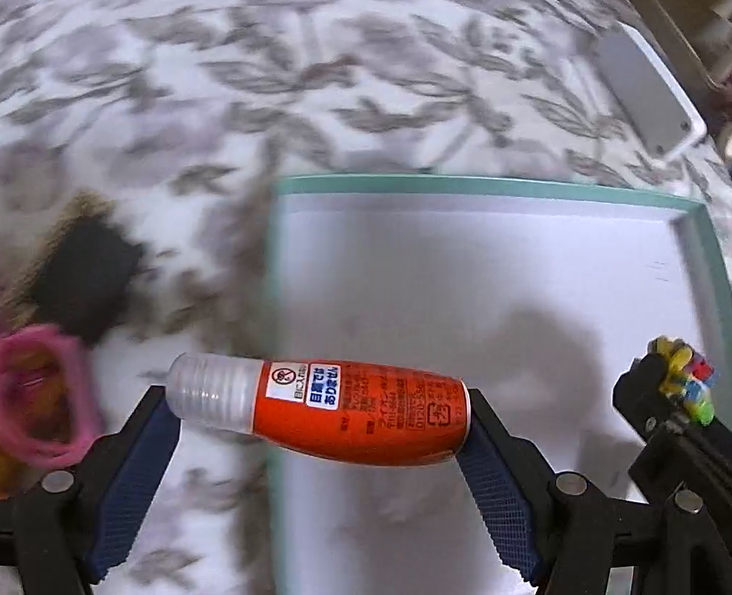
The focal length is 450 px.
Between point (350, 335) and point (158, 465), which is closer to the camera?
point (158, 465)

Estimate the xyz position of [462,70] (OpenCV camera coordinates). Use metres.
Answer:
(0.071, -0.155, 0.274)

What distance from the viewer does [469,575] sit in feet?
0.603

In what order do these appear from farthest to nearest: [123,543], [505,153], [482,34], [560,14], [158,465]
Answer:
[560,14] > [482,34] > [505,153] > [158,465] > [123,543]

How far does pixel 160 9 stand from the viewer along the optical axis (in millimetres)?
249

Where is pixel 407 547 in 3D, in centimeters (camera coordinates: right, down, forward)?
(2.2, 11.6, 18.4)

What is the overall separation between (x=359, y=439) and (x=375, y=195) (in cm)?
14.4

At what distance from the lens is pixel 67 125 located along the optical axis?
211mm

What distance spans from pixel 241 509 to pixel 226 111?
211mm

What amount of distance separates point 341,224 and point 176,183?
3.60 inches

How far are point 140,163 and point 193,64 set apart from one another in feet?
0.262

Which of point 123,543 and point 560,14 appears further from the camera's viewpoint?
point 560,14

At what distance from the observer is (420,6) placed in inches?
11.30

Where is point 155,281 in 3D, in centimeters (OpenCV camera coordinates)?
(-10.2, -0.7, 19.9)

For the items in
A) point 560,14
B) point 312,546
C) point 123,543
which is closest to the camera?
point 123,543

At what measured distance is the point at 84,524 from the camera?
0.188 feet

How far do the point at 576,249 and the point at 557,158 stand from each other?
0.218ft

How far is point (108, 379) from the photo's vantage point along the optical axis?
182 millimetres

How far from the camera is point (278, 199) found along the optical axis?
0.191 metres

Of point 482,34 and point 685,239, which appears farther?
point 482,34

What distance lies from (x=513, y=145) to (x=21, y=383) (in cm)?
30.4

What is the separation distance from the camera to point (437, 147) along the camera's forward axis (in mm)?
250

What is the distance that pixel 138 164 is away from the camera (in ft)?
0.699
